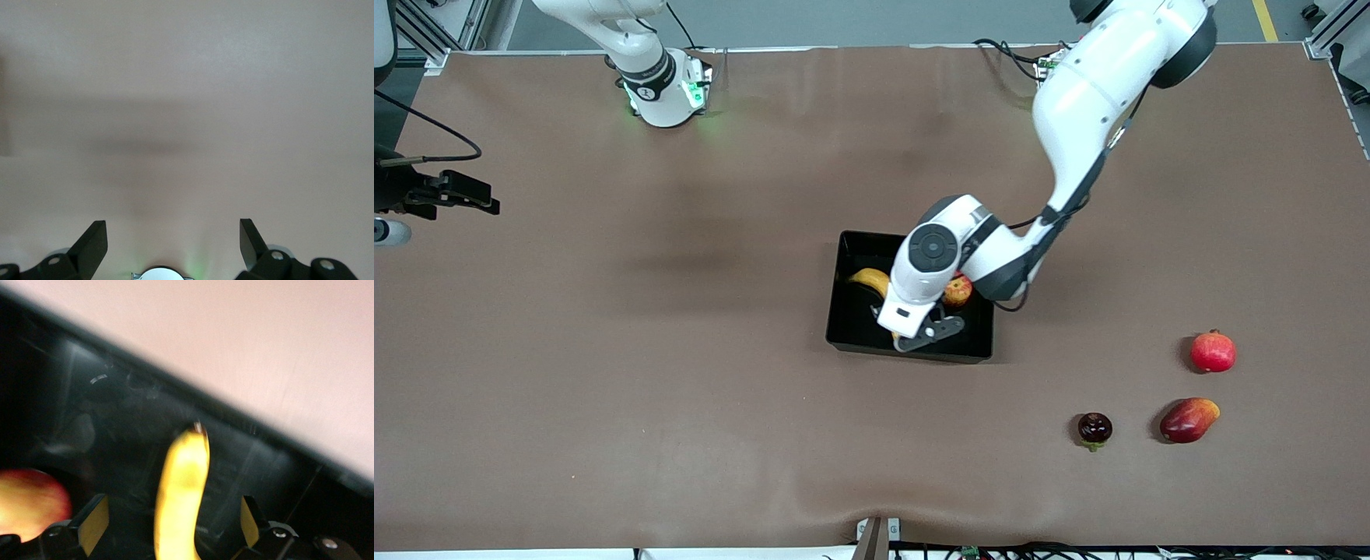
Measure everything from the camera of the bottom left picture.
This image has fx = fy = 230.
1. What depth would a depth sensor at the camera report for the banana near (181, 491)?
0.182 m
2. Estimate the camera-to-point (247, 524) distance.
0.136 m
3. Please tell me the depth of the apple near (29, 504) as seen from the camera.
0.162 m
